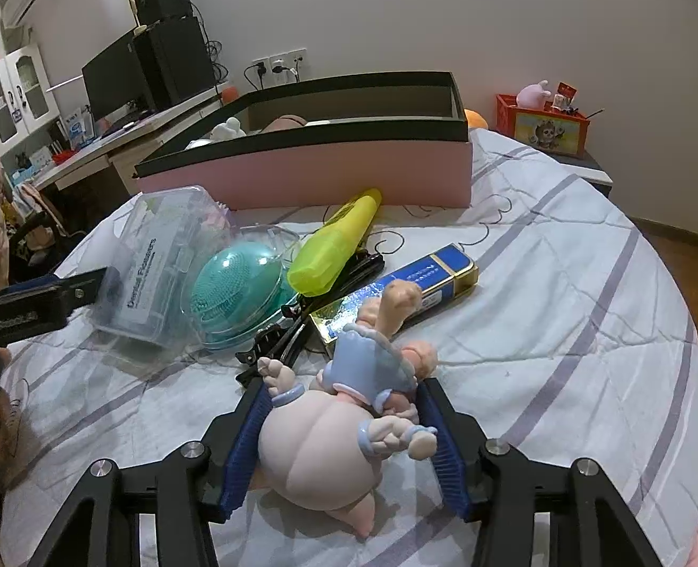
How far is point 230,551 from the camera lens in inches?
3.05

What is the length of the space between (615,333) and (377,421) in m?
0.121

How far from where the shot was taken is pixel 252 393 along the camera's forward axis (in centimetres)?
9.6

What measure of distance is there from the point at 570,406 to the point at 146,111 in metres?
1.537

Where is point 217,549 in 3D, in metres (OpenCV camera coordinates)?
(-0.045, 0.091, 0.078)

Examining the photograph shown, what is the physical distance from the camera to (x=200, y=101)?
1032 mm

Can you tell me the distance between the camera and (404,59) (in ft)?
3.345

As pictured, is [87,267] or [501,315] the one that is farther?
[87,267]

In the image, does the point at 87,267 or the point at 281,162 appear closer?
the point at 87,267

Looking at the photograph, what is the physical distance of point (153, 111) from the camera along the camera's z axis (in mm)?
986

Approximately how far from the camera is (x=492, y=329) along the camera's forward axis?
0.422ft

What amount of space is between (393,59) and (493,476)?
1332mm

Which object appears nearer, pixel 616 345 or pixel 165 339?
pixel 616 345

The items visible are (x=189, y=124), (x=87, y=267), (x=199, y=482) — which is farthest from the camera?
(x=189, y=124)

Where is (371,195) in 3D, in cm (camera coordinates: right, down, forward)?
(1.4, -5.4, 19.8)

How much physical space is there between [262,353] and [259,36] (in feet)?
4.672

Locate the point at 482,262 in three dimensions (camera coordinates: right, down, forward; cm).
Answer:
(6.9, -1.1, 15.9)

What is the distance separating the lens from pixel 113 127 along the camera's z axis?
120.7cm

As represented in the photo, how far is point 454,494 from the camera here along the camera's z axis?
65 millimetres

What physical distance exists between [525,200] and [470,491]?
0.195 m

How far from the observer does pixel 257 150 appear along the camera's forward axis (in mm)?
206

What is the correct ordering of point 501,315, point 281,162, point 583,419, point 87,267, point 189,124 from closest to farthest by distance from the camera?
point 583,419 → point 501,315 → point 87,267 → point 281,162 → point 189,124

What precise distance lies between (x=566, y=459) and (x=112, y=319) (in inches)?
8.30
